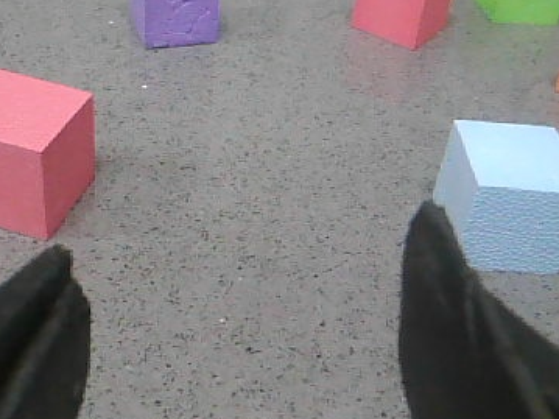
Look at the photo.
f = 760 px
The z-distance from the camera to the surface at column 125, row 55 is 58 cm.
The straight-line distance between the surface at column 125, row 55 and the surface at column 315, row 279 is 26 cm.
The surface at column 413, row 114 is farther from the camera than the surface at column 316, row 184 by 7 cm.
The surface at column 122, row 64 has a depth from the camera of 57 cm.
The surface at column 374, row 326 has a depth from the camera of 39 cm.
